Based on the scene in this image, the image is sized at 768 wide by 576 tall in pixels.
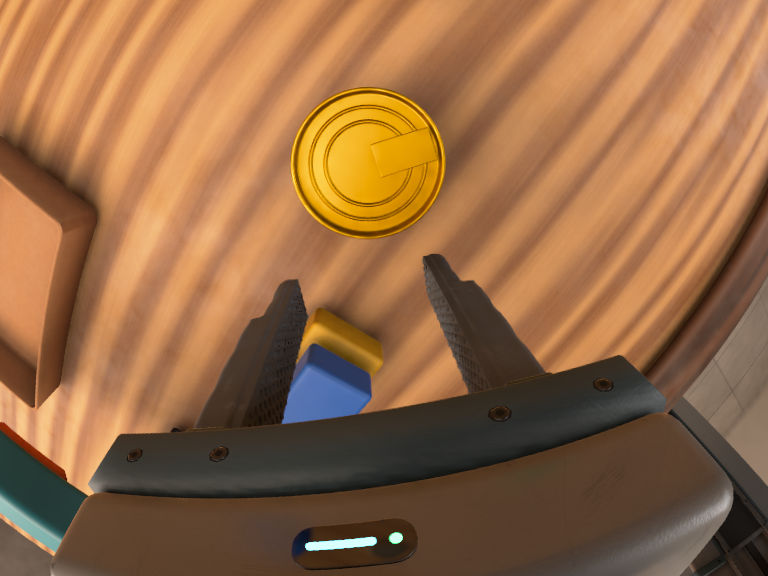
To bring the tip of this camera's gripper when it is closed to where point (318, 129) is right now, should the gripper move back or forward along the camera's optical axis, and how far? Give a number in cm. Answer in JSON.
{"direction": "back", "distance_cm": 6.8}

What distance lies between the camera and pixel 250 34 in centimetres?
20.7

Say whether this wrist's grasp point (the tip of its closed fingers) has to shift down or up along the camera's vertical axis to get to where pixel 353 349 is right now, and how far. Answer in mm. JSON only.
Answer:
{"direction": "down", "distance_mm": 44}

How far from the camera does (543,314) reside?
29.9cm

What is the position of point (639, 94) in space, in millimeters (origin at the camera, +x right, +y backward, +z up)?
(207, -233, 157)

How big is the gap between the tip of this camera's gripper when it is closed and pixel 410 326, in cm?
9.7

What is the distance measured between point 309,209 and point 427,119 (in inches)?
2.31

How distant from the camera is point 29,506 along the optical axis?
152mm

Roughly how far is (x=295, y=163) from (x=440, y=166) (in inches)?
2.28

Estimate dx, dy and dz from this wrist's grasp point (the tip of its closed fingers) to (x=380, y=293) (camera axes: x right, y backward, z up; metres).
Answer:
(0.009, -0.075, -0.005)

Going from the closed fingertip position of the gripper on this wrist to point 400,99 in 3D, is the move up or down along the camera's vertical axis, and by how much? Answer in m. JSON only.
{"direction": "up", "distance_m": 0.073}

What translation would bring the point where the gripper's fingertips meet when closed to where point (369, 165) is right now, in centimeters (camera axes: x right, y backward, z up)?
(0.5, 6.1, 4.8)

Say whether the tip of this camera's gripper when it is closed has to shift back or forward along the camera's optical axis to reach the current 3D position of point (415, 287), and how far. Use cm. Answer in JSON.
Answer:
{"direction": "forward", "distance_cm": 7.5}

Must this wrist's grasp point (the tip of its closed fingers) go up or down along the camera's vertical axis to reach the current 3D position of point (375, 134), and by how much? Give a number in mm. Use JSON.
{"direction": "up", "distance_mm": 60}

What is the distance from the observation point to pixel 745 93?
0.743 ft

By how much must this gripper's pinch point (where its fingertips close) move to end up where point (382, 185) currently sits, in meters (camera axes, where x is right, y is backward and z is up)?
(0.011, 0.058, 0.041)

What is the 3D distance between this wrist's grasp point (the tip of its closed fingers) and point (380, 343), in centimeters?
9.7

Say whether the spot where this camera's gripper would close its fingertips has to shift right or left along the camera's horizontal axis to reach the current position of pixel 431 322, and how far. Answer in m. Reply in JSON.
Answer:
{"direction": "right", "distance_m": 0.048}

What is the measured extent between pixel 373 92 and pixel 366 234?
5.8 centimetres

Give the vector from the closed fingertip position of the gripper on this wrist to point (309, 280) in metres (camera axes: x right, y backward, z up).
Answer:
(-0.043, -0.067, 0.005)
